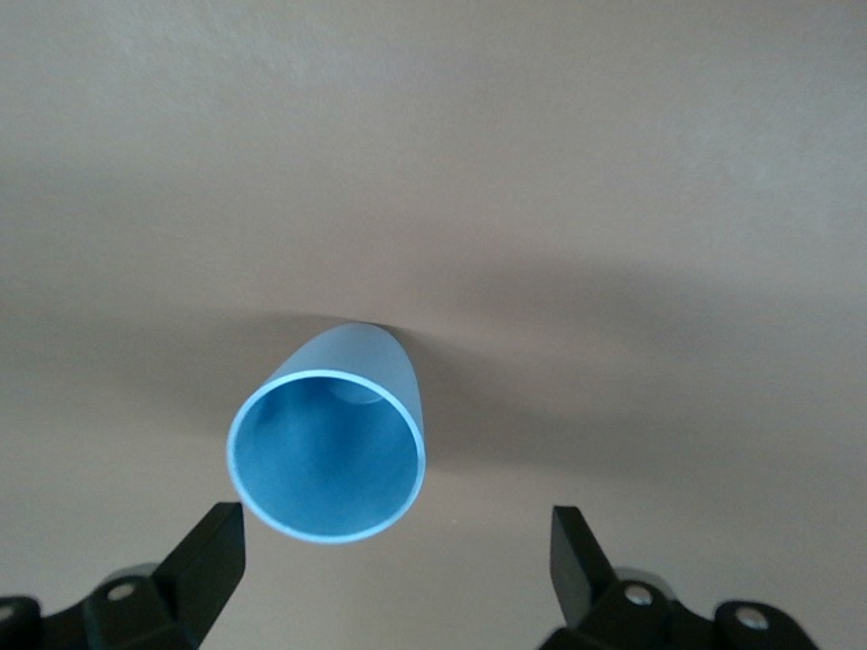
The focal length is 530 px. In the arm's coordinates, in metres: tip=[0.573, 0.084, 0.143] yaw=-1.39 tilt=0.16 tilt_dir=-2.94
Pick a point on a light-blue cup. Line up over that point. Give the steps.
Light-blue cup: pixel (327, 443)
Where the gripper would land: (414, 361)
Gap right in the picture ≈ -0.046 m
Gap up in the picture ≈ -0.031 m
Picture right, in the arm's axes = (cos(yaw), sin(yaw)) = (cos(-1.39), sin(-1.39)) = (0.180, -0.984)
Picture up, in the arm's axes = (-sin(yaw), cos(yaw)) = (0.984, 0.180)
Move = gap right × picture right + gap up × picture up = -0.046 × (0.180, -0.984) + (-0.031) × (0.984, 0.180) = (-0.039, 0.040) m
Target = tip + move = (0.573, 0.084) + (-0.039, 0.040) = (0.534, 0.124) m
Length of the move = √((-0.039)² + 0.040²) = 0.056 m
Lined up before the move (within 0.02 m)? 0.056 ≥ 0.02, so no
